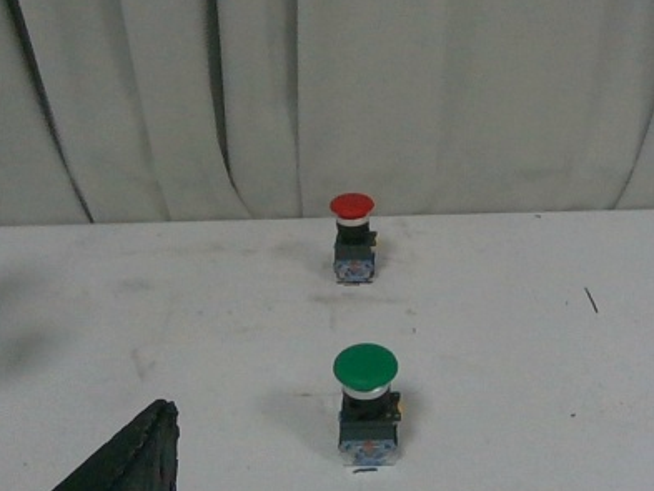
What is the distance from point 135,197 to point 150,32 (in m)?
0.19

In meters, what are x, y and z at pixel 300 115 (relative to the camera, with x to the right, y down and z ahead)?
(-0.025, -0.122, 0.631)

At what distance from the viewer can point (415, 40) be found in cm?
58.9

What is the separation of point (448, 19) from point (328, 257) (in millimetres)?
244

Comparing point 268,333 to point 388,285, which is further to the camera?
point 388,285

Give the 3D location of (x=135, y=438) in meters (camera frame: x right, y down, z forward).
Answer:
(-0.025, 0.025, 0.088)

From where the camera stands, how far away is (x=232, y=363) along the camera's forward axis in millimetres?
517

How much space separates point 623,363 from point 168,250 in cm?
43.5

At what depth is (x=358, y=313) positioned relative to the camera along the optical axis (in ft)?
1.84

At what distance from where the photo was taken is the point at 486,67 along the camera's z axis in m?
0.60

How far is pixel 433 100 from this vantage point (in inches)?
24.44

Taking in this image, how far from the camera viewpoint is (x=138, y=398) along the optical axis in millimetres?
489

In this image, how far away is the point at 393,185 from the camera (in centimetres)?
68.3

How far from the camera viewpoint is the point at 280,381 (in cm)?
49.4

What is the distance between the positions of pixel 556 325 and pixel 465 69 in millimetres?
247

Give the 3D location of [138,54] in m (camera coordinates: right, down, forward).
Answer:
(-0.166, -0.169, 0.598)

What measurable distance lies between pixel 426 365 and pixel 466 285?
0.12 metres

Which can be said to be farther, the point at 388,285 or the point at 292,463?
the point at 388,285

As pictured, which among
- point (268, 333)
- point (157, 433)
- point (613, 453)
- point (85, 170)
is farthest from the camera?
point (85, 170)

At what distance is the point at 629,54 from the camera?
594mm

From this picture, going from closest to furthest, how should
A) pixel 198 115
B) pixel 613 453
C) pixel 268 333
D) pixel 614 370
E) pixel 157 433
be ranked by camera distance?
pixel 157 433
pixel 613 453
pixel 614 370
pixel 268 333
pixel 198 115

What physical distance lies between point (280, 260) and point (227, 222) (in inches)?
4.13

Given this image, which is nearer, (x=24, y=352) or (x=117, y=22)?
(x=24, y=352)
